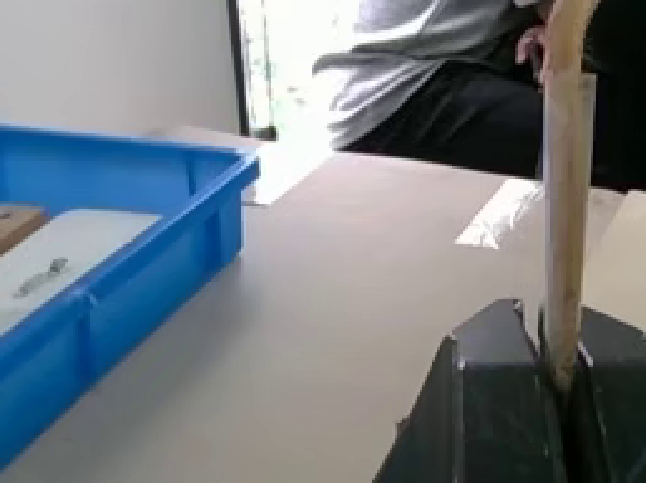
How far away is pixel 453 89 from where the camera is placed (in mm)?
1381

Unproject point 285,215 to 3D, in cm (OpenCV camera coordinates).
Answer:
(-2.5, -1.8, 69.7)

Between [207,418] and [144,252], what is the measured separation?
9.5cm

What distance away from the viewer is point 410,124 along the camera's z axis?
1419 mm

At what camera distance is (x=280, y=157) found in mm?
814

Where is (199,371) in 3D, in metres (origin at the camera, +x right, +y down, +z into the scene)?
(-0.062, 0.067, 0.519)

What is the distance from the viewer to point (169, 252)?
0.553 m

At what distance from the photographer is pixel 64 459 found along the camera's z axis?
0.457m

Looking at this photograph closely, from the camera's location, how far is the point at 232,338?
1.793 feet

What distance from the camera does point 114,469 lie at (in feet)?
1.468

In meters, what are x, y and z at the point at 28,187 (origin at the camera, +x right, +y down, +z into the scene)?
(-0.194, -0.036, 0.688)

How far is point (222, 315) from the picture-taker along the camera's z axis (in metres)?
0.572

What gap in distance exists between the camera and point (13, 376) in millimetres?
441

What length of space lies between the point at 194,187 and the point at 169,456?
23.3cm
